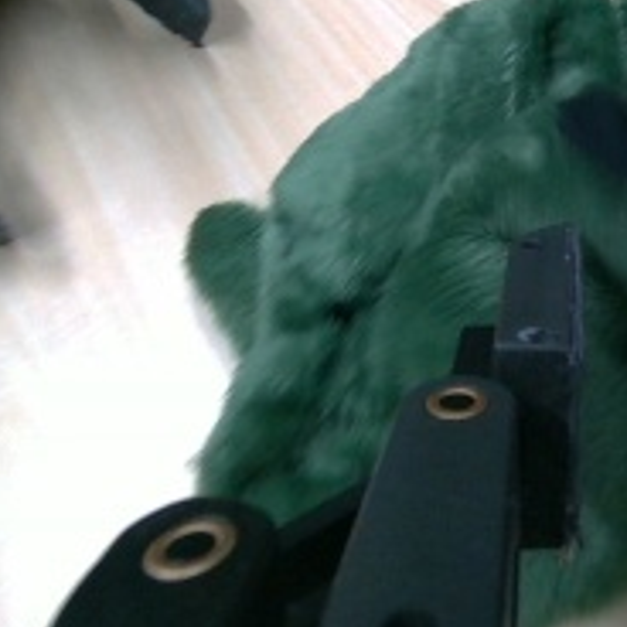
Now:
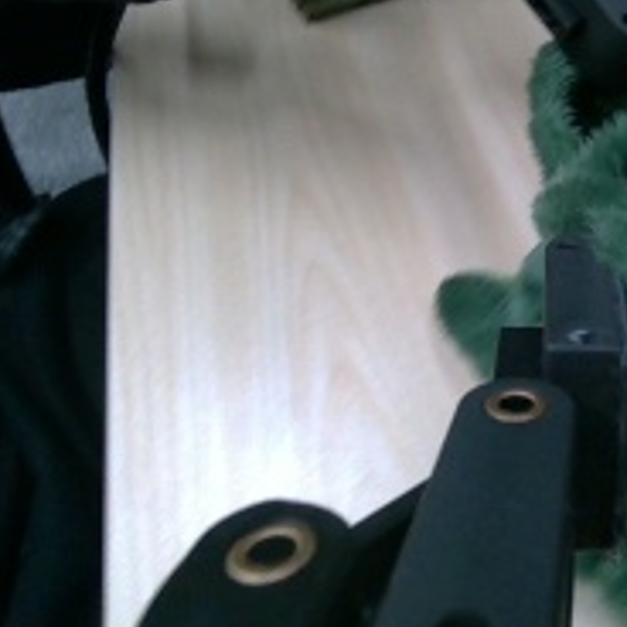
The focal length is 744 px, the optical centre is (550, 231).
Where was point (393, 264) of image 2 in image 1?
[79, 261]
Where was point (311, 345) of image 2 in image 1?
out of view
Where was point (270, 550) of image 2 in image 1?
on the gripper
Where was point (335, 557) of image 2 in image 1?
on the gripper
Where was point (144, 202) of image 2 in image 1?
out of view
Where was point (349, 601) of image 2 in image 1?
on the gripper
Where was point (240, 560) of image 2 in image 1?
on the gripper
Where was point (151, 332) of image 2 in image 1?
out of view
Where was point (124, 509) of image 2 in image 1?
out of view
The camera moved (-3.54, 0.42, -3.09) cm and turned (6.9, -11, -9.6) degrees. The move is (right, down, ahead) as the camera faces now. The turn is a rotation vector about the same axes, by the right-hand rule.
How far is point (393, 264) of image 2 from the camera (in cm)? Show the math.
In image 1: (79, 261)
Lens distortion: small
With the camera's turn undone = (79, 261) rotated by (-6.9, 11, 9.6) degrees = (251, 283)
Shift in x = 251 − 393 = -142 px
Pixels from centre = 251 − 550 = -299 px
Depth = (focal length × move right − pixels from centre × move ahead) ÷ shift = (744 × (-3.54) − (-299) × (-3.09)) ÷ (-142) = (-2633.76 − 923.91) ÷ (-142) = -3557.67 ÷ (-142) = 25.1 cm
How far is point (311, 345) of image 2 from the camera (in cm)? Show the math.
In image 1: out of view, so can't triangulate
Depth ≈ 22.7 cm
